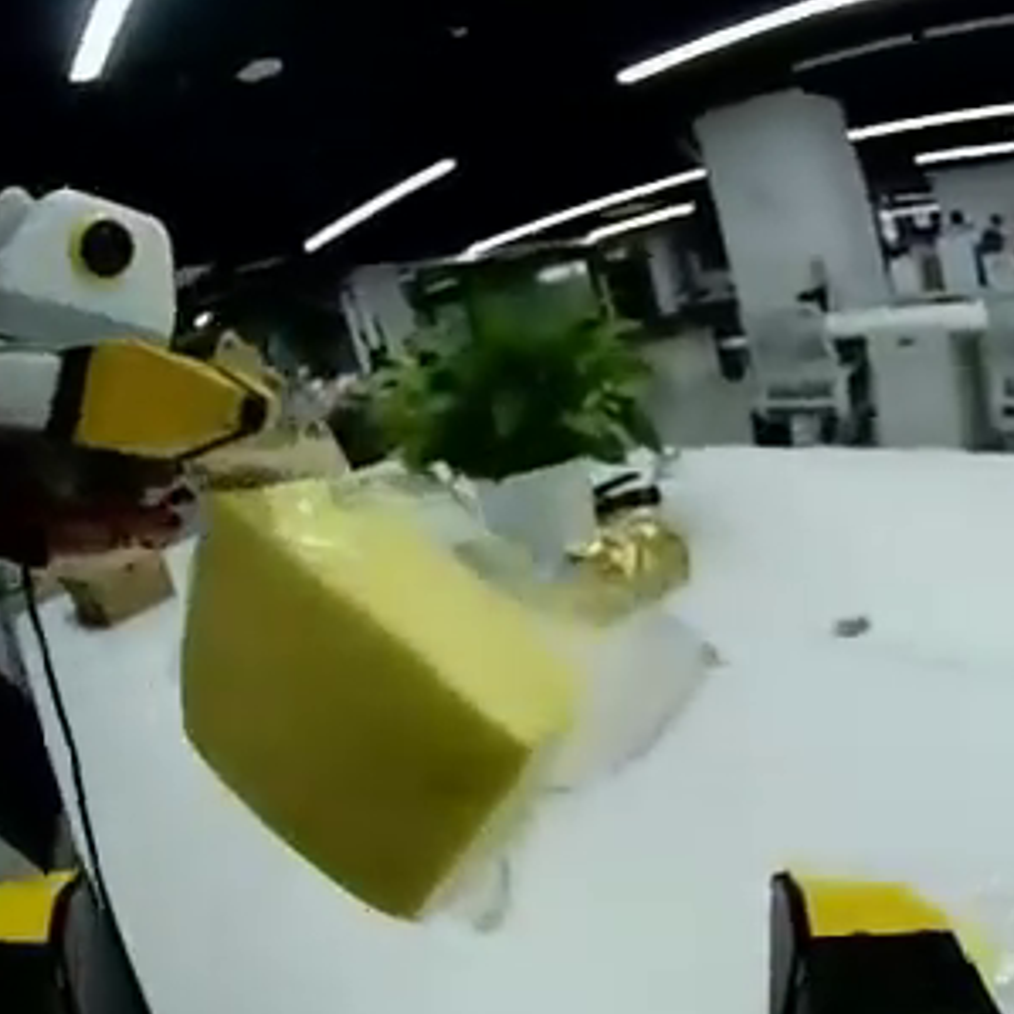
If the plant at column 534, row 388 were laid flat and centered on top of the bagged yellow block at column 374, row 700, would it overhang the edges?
Yes
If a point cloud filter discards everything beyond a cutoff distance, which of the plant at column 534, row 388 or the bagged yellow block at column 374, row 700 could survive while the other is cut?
The bagged yellow block
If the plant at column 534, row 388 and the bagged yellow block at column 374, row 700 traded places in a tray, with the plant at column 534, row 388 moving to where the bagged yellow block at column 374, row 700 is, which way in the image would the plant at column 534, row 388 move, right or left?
Left
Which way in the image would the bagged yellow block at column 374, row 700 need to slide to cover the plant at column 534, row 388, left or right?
Right
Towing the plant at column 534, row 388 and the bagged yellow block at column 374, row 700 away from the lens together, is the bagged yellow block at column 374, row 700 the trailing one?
Yes
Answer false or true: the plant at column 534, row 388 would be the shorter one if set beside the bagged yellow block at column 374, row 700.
False
